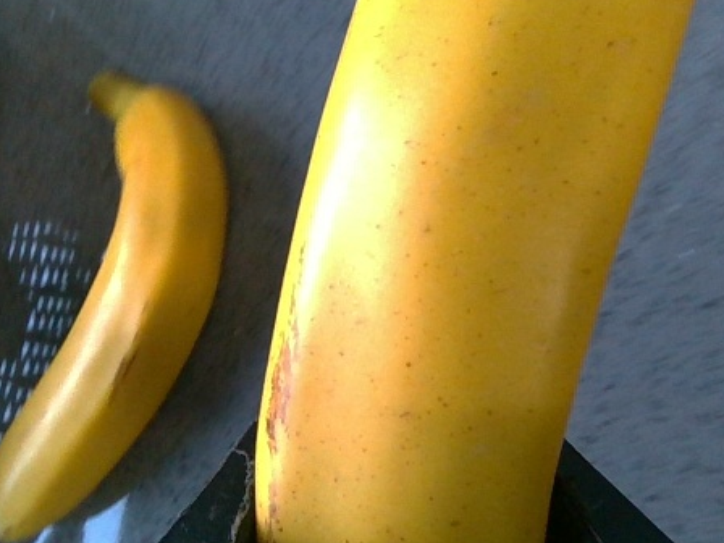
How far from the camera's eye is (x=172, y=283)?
0.22 meters

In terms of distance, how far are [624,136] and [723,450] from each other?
0.17 metres

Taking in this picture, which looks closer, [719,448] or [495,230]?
[495,230]

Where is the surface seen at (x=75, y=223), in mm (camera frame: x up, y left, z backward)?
(20, 123, -274)

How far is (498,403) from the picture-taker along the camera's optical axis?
69 millimetres

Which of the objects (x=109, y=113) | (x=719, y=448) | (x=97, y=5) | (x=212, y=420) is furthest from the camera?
(x=97, y=5)

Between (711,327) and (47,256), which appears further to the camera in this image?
(47,256)

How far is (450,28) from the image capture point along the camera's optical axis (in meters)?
0.07

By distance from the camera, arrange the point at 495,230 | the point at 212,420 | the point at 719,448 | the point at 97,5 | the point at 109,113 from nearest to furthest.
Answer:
the point at 495,230
the point at 719,448
the point at 212,420
the point at 109,113
the point at 97,5

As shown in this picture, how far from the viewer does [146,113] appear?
24.1cm

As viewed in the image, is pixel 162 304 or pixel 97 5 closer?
pixel 162 304

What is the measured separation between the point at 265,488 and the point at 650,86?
0.06 metres

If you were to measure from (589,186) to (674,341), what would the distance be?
161 millimetres

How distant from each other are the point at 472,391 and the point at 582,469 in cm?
2.7

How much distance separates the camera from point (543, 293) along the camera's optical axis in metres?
0.07

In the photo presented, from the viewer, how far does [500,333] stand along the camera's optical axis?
0.07 meters

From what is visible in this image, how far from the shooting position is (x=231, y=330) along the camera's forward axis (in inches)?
9.71

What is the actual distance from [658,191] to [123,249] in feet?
0.60

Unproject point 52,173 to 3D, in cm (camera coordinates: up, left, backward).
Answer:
(4.3, 13.7, -28.2)

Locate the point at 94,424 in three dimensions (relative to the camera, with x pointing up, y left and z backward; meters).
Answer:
(-0.053, 0.092, -0.217)

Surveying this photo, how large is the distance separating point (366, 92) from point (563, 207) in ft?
0.08

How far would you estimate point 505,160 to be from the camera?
2.67 inches

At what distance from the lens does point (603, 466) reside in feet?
0.68
